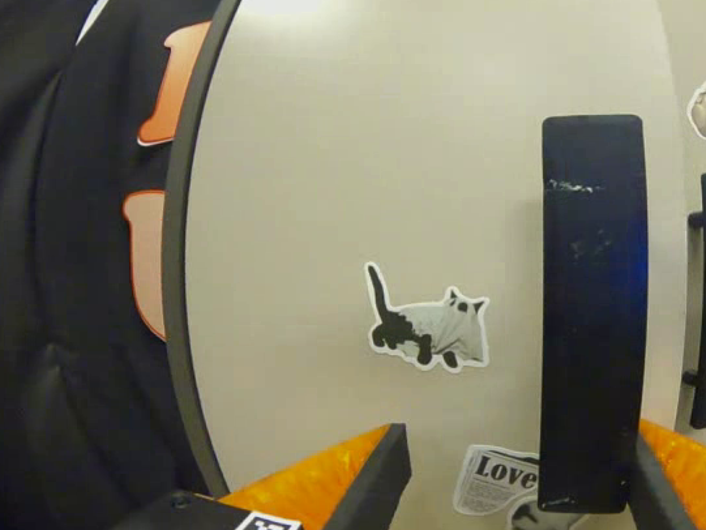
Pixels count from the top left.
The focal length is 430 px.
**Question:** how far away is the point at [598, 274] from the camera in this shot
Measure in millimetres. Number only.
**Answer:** 111

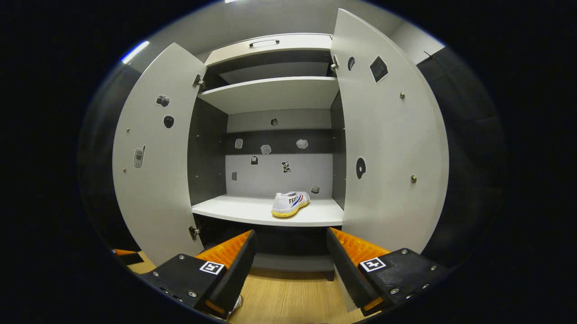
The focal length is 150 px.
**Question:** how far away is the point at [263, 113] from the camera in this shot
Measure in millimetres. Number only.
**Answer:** 643

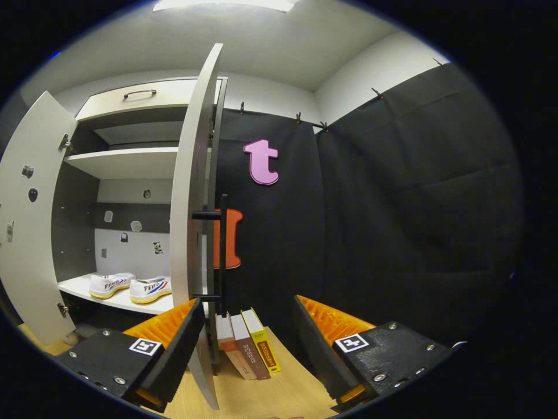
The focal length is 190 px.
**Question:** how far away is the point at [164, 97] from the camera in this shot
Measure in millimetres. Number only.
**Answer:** 399

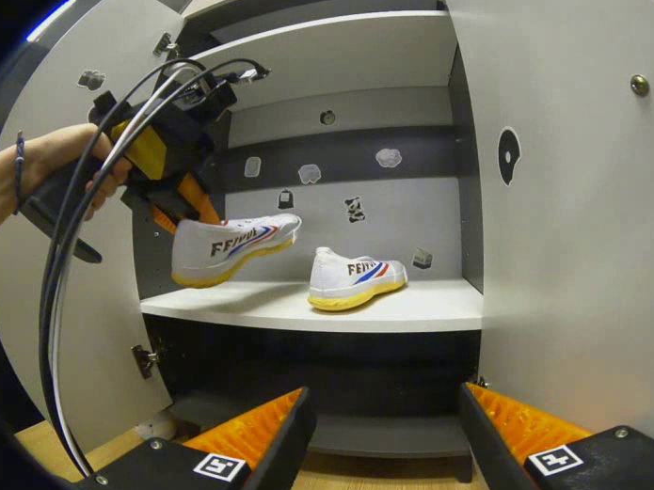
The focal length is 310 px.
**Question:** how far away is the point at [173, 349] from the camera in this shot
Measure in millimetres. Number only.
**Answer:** 465

